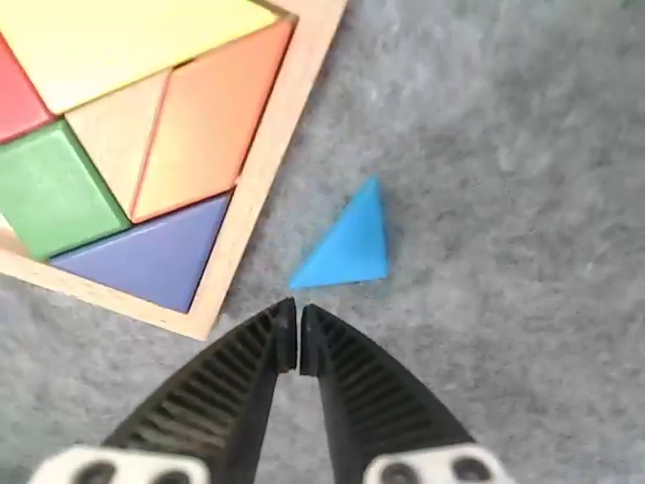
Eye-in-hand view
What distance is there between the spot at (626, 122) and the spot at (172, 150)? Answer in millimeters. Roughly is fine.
133 millimetres
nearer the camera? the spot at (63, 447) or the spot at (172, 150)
The spot at (172, 150)
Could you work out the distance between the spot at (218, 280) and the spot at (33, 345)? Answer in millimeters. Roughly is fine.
83 millimetres
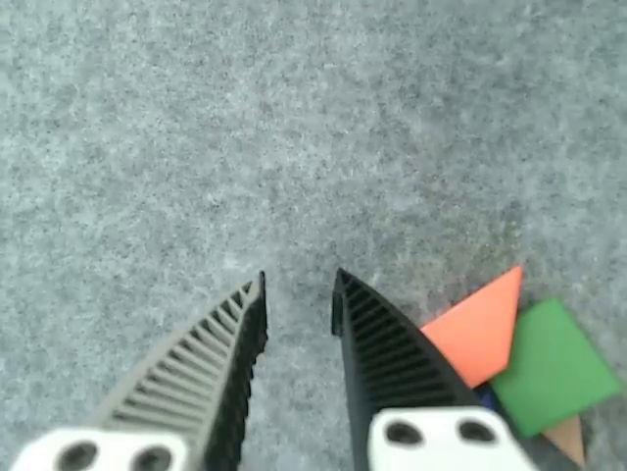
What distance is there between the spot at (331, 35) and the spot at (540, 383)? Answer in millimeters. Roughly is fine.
148 millimetres
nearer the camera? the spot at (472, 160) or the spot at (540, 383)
The spot at (540, 383)
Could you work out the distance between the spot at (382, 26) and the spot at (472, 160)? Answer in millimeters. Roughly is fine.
64 millimetres
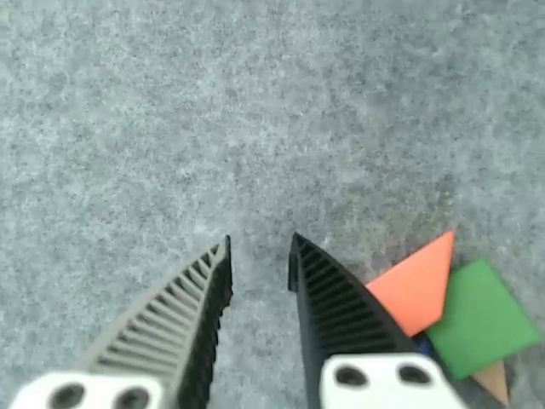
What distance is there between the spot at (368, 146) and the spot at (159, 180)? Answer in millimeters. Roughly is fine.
93 millimetres
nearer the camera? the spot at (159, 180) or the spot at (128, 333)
The spot at (128, 333)
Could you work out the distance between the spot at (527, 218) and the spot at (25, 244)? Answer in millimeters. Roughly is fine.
216 millimetres
